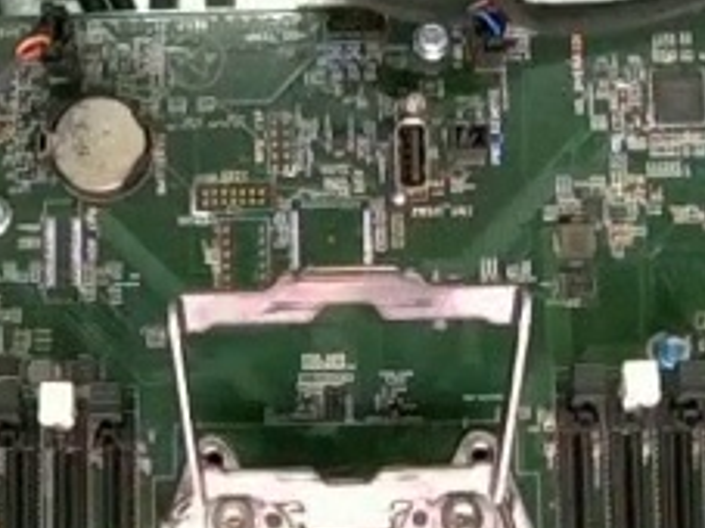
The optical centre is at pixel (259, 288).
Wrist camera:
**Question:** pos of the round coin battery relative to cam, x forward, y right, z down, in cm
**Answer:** [26.0, -3.5, -3.0]

